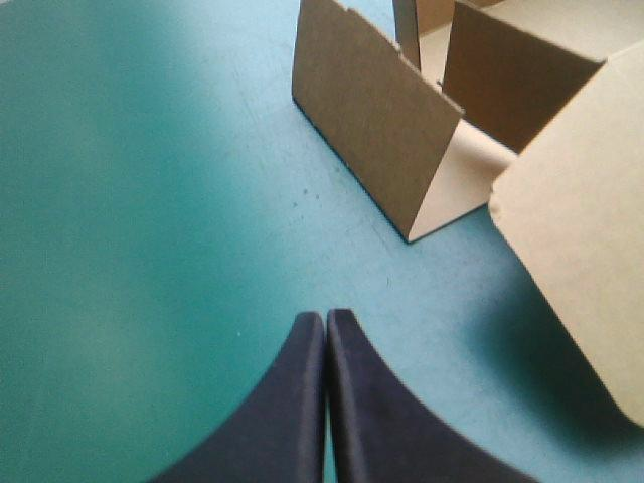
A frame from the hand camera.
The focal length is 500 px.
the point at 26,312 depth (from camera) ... 30.9 cm
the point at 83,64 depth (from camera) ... 46.3 cm
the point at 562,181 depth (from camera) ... 20.3 cm
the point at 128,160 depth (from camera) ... 38.0 cm
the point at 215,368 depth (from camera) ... 27.5 cm
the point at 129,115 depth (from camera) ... 41.3 cm
